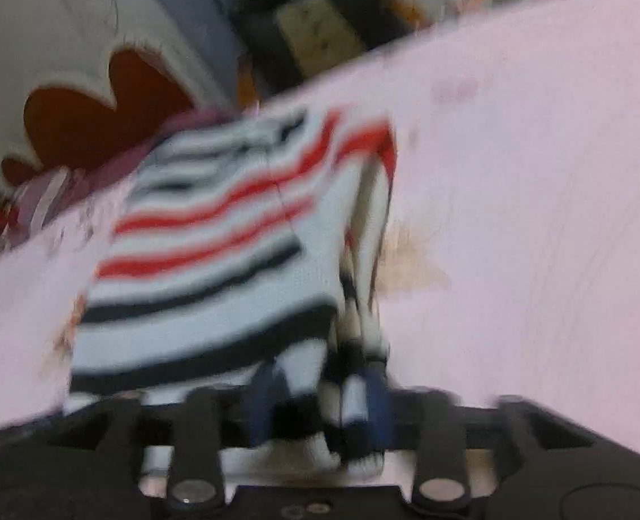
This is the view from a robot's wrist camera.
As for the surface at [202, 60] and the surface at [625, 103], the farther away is the surface at [202, 60].
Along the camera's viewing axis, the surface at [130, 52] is 4.9 ft out.
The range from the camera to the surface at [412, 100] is 1.1 ft.
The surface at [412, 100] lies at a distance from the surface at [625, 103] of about 0.6 ft.
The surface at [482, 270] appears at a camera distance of 0.6 ft.
